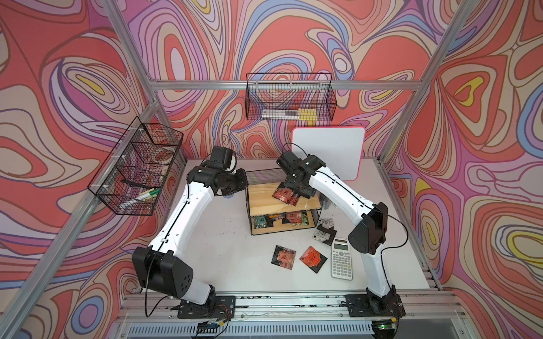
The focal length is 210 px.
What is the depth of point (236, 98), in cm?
98.2
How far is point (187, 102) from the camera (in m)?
0.991
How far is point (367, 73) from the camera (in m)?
0.900
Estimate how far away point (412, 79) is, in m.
0.912
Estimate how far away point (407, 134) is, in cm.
103.7
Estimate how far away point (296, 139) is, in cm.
95.3
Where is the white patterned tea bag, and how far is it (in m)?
(325, 232), 0.922 m
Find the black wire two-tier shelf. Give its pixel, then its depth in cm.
(267, 212), 82.2 cm
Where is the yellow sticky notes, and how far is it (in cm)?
(304, 112), 92.4 cm
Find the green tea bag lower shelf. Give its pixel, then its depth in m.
(260, 221), 0.946 m
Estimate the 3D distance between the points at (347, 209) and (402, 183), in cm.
71.9
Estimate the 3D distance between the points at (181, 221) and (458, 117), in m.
0.966
